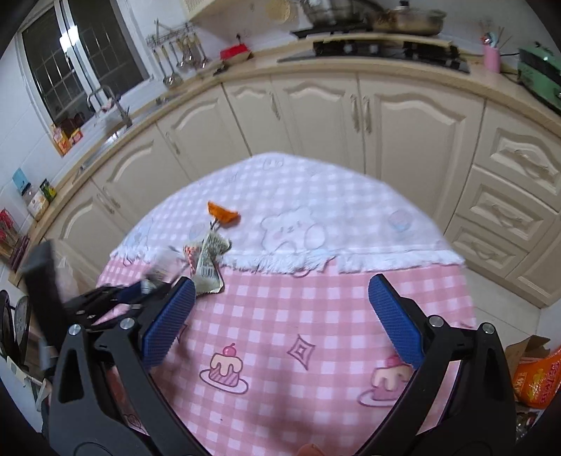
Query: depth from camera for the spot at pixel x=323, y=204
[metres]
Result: 0.271 m
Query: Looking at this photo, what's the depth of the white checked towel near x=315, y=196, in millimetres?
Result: 284 mm
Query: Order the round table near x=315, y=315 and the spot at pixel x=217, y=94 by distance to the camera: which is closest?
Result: The round table near x=315, y=315
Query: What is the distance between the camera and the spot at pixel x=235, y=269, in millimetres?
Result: 244 mm
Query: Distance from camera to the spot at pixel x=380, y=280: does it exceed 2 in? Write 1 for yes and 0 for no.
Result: 1
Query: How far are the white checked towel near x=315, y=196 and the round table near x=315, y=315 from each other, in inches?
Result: 6.1 in
